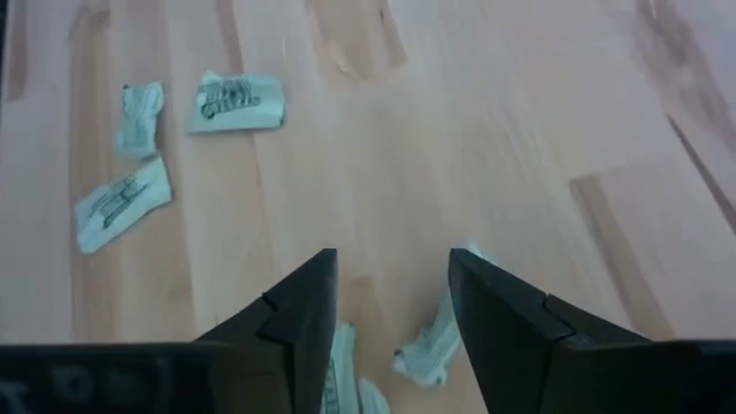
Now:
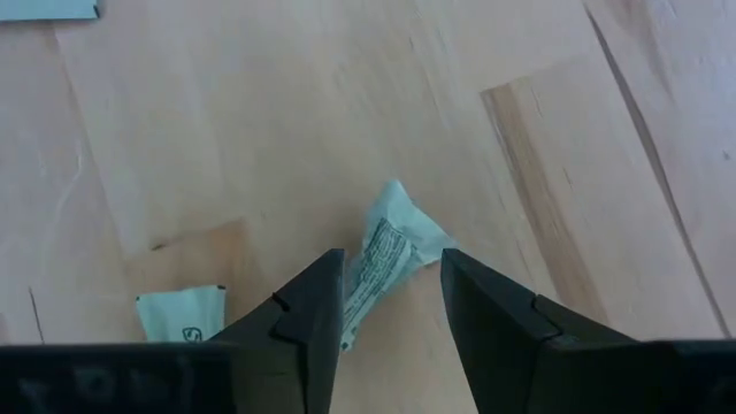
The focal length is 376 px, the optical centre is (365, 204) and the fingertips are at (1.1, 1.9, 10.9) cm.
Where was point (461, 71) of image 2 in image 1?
[552, 163]
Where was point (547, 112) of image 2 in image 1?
[633, 199]
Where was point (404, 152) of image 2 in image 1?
[500, 228]
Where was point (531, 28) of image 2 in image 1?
[615, 129]
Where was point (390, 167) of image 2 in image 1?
[488, 239]
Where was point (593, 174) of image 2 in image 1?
[683, 255]
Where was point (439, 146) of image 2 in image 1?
[532, 224]
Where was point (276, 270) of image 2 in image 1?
[392, 316]
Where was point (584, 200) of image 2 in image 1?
[674, 279]
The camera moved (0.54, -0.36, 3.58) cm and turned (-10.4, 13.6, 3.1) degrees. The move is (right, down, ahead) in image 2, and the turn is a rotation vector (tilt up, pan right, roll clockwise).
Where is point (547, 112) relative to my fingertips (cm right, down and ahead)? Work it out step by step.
Same point in image 1: (633, 199)
Lens distortion: small
With the camera's turn undone = (633, 199) rotated by (10.4, -13.6, -3.1) degrees = (517, 124)
Parallax in x = 517 − 547 = -30 px
Pixels from centre = 517 − 365 = 152 px
Depth = (focal length × move right − pixels from centre × move ahead) ÷ parallax = (376 × 0.54 − 152 × 3.58) ÷ (-30) = (203.04 − 544.16) ÷ (-30) = -341.12 ÷ (-30) = 11.4 cm
Right of the camera = (x − centre x) × depth ÷ focal length = (547 − 365) × 11.4 ÷ 376 = 5.5 cm
Down from the camera = (y − centre y) × depth ÷ focal length = (112 − 204) × 11.4 ÷ 376 = -2.8 cm
From the fingertips = (right, down, depth) − fingertips = (5.5, -2.8, 11.4) − (1.1, 1.9, 10.9) = (4.4, -4.7, 0.5) cm
Would closing now pinch that exact spot? no
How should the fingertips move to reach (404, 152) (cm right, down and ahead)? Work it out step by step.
Same point in image 1: (500, 228)
Lens distortion: small
With the camera's turn undone = (500, 228) rotated by (10.4, -13.6, -3.1) degrees = (405, 155)
Parallax in y = 155 − 152 = 3 px, too small to triangulate
Depth by eye ≈ 12.3 cm
Right of the camera = (x − centre x) × depth ÷ focal length = (404 − 365) × 12.3 ÷ 376 = 1.3 cm
Down from the camera = (y − centre y) × depth ÷ focal length = (152 − 204) × 12.3 ÷ 376 = -1.7 cm
From the fingertips = (right, down, depth) − fingertips = (1.3, -1.7, 12.3) − (1.1, 1.9, 10.9) = (0.2, -3.6, 1.4) cm
Would closing now pinch that exact spot? no
